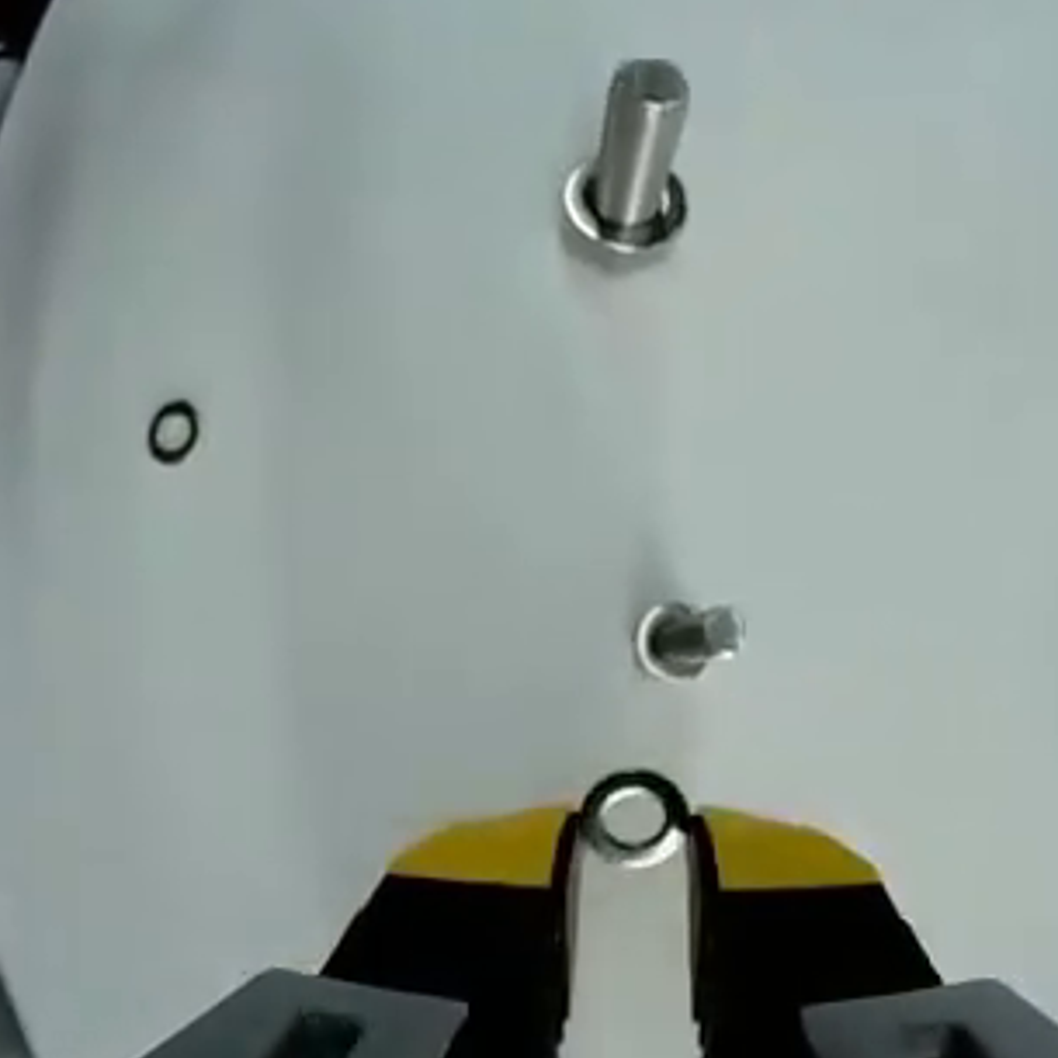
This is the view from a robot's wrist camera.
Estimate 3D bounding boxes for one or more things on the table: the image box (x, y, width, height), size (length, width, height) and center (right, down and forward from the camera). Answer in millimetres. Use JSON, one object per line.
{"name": "large metal bolt", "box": [565, 59, 125, 194], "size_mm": [33, 25, 66], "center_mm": [25, -93, 177]}

